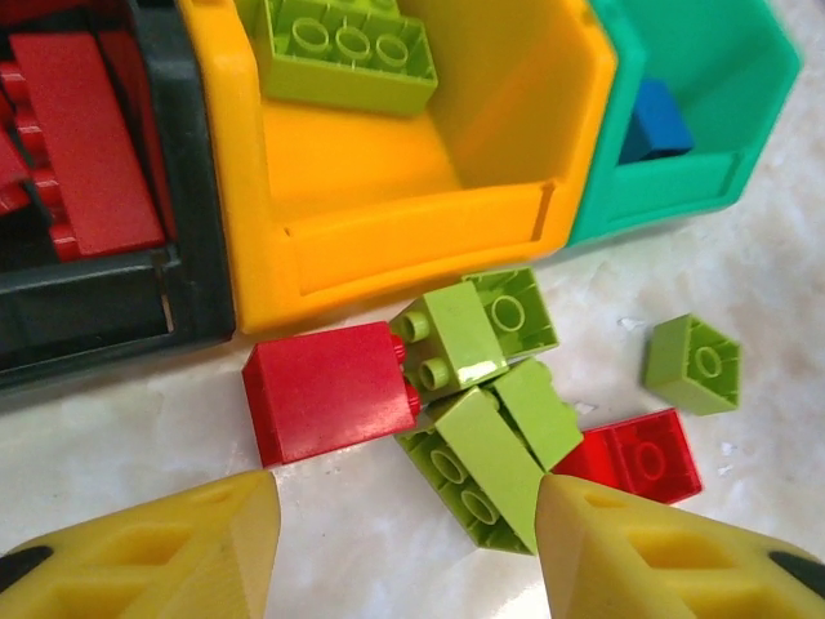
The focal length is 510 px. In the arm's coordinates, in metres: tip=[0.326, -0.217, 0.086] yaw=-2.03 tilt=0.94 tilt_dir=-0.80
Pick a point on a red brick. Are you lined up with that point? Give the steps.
Red brick: pixel (329, 387)
Going straight down, the gripper lands at: (310, 510)
Error right in the picture ≈ -0.006 m, after correcting for the viewing angle (in raw pixels, the point is right of the landing spot)
Error up in the picture ≈ 0.030 m
Picture right, in the arm's axes = (cos(yaw), sin(yaw)) = (cos(-2.03), sin(-2.03)) = (-0.443, -0.896)
Picture up, in the arm's axes = (-sin(yaw), cos(yaw)) = (0.896, -0.443)
Move = error right × picture right + error up × picture up = -0.006 × (-0.443, -0.896) + 0.030 × (0.896, -0.443) = (0.030, -0.008) m
Goal = tip + move = (0.326, -0.217) + (0.030, -0.008) = (0.356, -0.225) m
Length of the move = √(0.030² + (-0.008)²) = 0.031 m
Lined up (within 0.02 m)? 0.031 ≥ 0.02, so no
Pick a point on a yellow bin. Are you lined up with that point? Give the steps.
Yellow bin: pixel (413, 246)
Going straight down, the gripper lands at: (310, 510)
Error right in the picture ≈ 0.012 m
Error up in the picture ≈ 0.071 m
Picture right, in the arm's axes = (cos(yaw), sin(yaw)) = (cos(-2.03), sin(-2.03)) = (-0.443, -0.896)
Picture up, in the arm's axes = (-sin(yaw), cos(yaw)) = (0.896, -0.443)
Move = error right × picture right + error up × picture up = 0.012 × (-0.443, -0.896) + 0.071 × (0.896, -0.443) = (0.058, -0.042) m
Goal = tip + move = (0.326, -0.217) + (0.058, -0.042) = (0.384, -0.259) m
Length of the move = √(0.058² + (-0.042)²) = 0.072 m
Lined up (within 0.02 m)? 0.072 ≥ 0.02, so no
